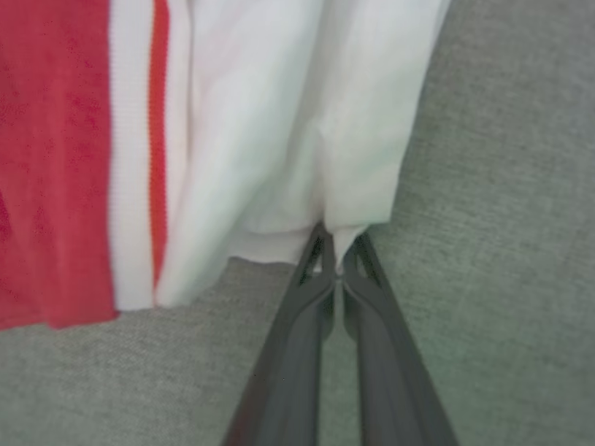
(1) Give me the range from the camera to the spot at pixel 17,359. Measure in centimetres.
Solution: about 10.5 cm
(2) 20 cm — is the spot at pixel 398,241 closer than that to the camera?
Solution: yes
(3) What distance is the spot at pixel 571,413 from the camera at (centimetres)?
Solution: about 10.3 cm
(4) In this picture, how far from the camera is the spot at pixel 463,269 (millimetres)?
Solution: about 93 mm
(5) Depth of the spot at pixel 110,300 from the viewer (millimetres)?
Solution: about 96 mm
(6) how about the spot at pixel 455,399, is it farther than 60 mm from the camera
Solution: yes
